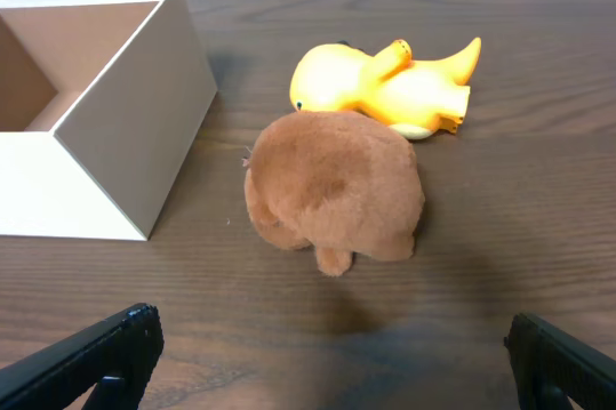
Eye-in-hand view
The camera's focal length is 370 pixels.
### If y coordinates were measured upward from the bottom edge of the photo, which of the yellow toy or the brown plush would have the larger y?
the yellow toy

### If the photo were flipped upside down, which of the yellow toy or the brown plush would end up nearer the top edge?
the brown plush

